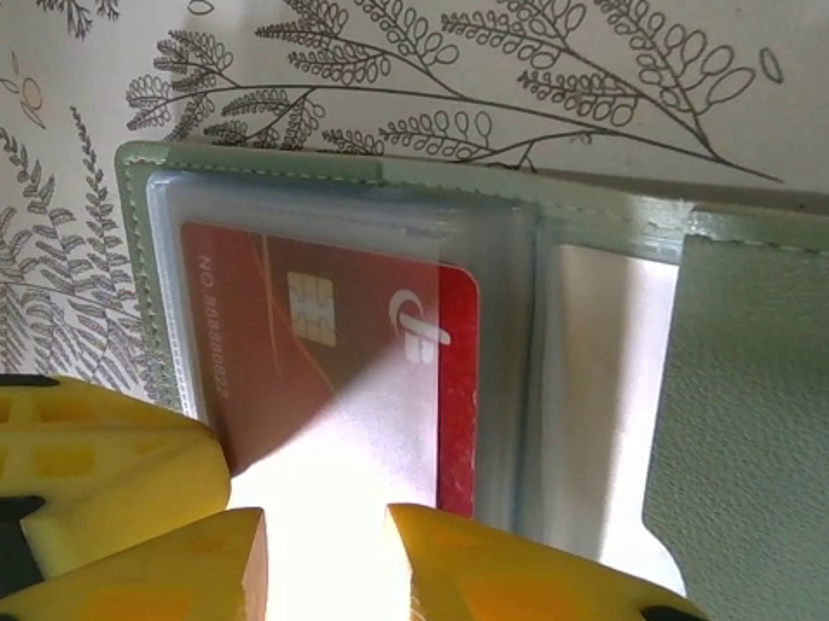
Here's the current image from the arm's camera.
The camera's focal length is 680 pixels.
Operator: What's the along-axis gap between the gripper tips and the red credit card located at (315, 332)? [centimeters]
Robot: 2.1 centimeters ahead.
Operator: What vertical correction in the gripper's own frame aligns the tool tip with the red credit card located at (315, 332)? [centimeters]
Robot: Move 2.1 centimeters up.
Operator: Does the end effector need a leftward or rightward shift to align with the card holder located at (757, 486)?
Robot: Right, as far as I can tell.
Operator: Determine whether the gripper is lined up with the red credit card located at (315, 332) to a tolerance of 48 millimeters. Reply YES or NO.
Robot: YES
